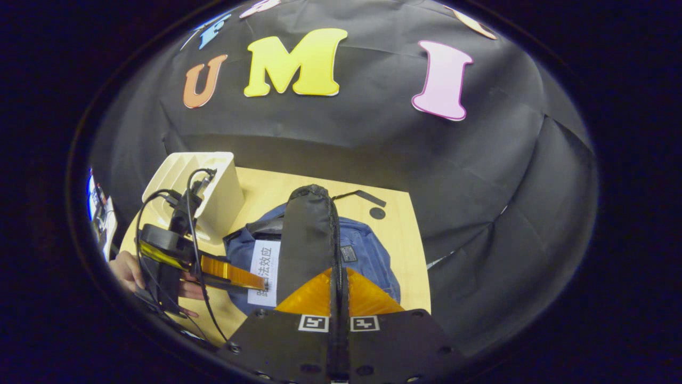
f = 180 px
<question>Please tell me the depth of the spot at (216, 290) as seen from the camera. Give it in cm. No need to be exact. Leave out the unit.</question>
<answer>33</answer>
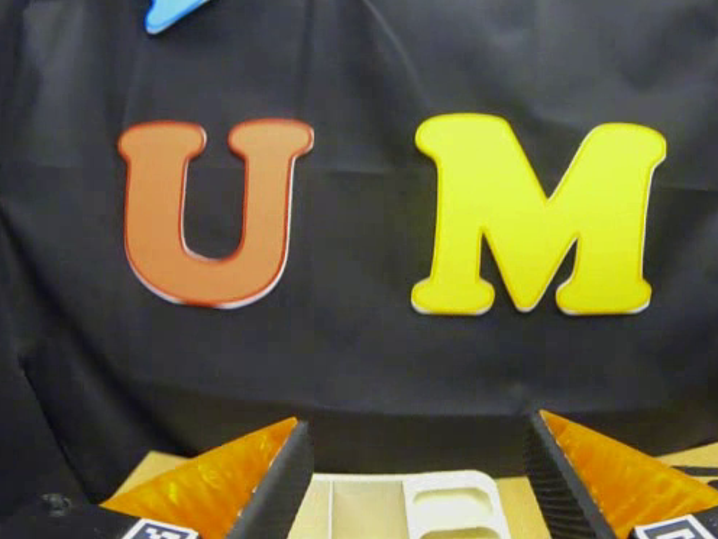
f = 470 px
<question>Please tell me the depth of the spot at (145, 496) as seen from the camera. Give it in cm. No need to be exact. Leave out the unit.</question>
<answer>9</answer>
